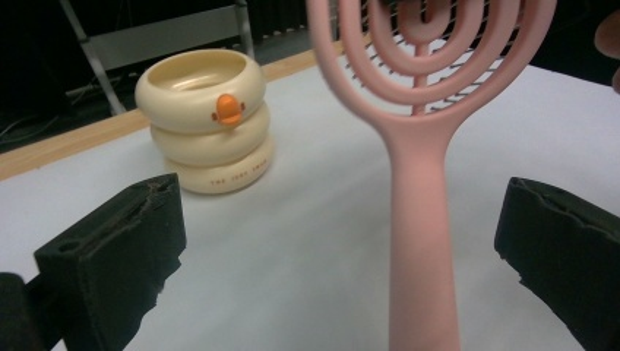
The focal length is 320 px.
is the cream holder at (215, 127) thinner than 4.4cm across
a. Yes
b. No
b. No
